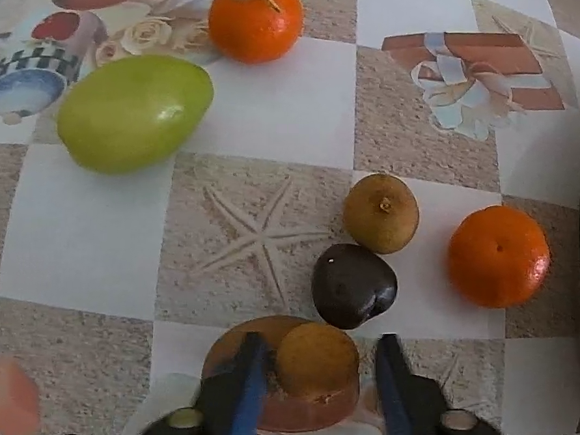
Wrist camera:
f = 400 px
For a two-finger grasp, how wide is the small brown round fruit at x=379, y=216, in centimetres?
2.5 centimetres.
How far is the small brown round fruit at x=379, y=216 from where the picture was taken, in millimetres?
124 millimetres.
